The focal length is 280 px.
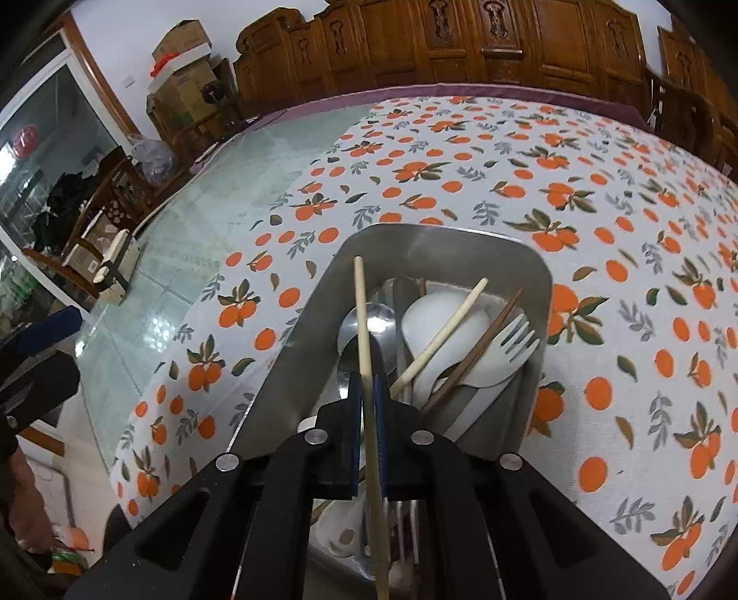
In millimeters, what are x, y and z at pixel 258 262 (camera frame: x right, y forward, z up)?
(-116, 283, 52)

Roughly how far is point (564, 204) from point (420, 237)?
0.165 metres

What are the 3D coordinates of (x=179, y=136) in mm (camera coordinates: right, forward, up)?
(-1082, 1136, 1005)

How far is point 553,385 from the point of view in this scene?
0.454ft

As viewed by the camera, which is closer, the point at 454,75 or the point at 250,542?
the point at 250,542

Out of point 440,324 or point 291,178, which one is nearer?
point 440,324

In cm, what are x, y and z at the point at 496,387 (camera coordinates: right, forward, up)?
(7.1, 14.1, -4.2)

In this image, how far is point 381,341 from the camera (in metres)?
0.165

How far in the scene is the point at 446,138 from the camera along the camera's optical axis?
32.0 centimetres

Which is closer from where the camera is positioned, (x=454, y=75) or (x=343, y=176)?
(x=343, y=176)

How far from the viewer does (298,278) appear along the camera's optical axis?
0.815 ft

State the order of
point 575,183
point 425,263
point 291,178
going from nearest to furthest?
point 425,263
point 575,183
point 291,178

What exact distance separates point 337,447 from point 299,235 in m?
0.248

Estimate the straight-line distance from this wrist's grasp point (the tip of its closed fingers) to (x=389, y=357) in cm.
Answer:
3.5

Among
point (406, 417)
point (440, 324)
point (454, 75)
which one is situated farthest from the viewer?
point (454, 75)

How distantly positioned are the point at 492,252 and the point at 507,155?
0.210m

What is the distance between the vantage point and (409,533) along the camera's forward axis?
10.7 cm

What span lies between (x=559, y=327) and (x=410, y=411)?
126mm

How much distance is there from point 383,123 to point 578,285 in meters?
0.402

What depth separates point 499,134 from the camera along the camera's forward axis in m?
0.297

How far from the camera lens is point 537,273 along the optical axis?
12.9cm

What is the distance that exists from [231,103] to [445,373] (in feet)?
6.426

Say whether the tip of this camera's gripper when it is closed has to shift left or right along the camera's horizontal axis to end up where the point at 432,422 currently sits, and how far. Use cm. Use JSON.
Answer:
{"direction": "right", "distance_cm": 3.5}

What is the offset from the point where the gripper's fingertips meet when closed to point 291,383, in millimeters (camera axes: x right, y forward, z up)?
(-44, 24, -4)

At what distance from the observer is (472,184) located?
25.2cm

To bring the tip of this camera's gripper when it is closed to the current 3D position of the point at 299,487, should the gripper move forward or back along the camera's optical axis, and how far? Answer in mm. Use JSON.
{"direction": "back", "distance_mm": 70}

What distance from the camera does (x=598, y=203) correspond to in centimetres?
19.3
